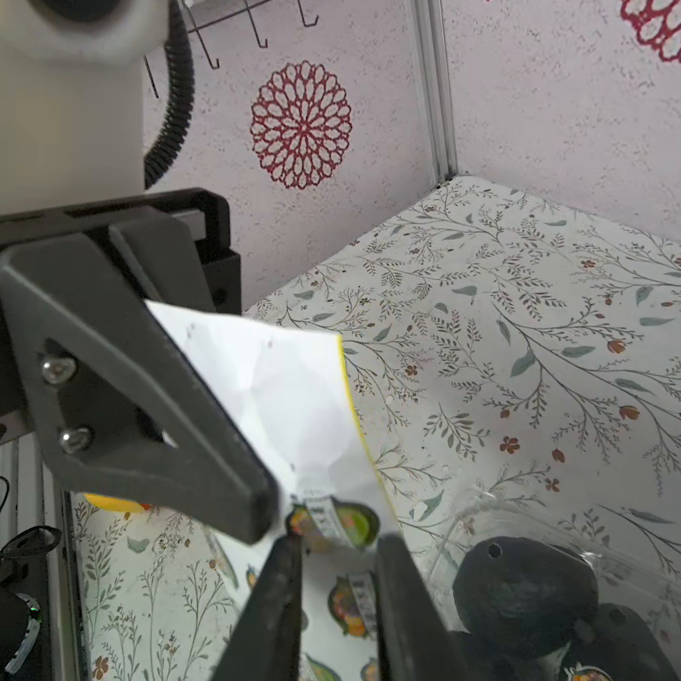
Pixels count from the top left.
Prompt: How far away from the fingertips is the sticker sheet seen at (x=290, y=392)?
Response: Roughly 42 mm

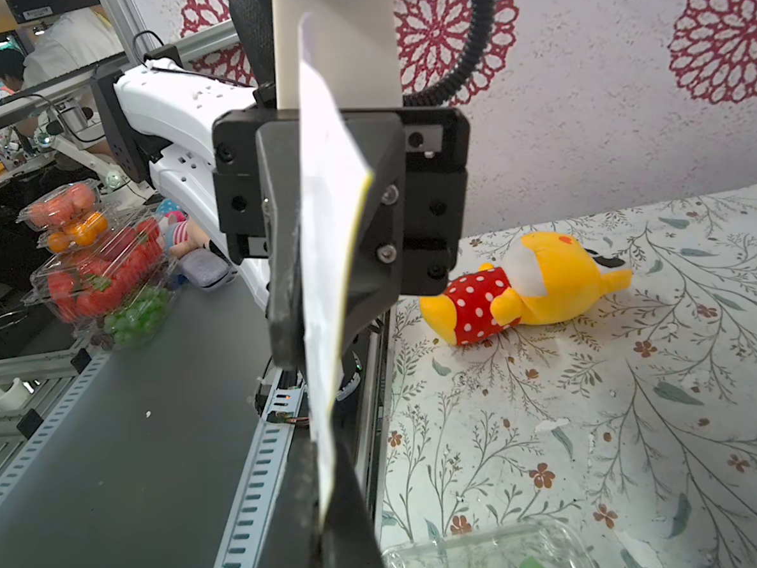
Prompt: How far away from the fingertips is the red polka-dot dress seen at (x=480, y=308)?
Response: Roughly 392 mm

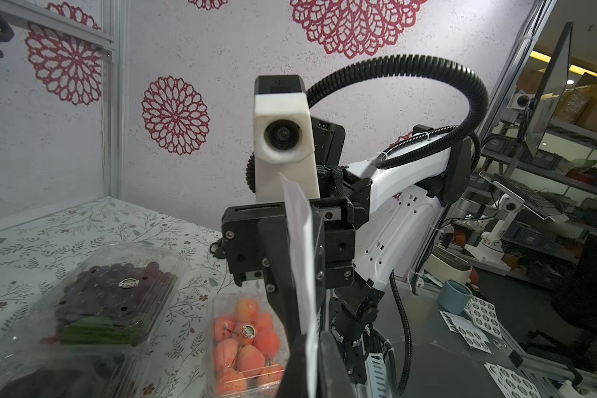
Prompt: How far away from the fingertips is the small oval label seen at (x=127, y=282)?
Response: Roughly 419 mm

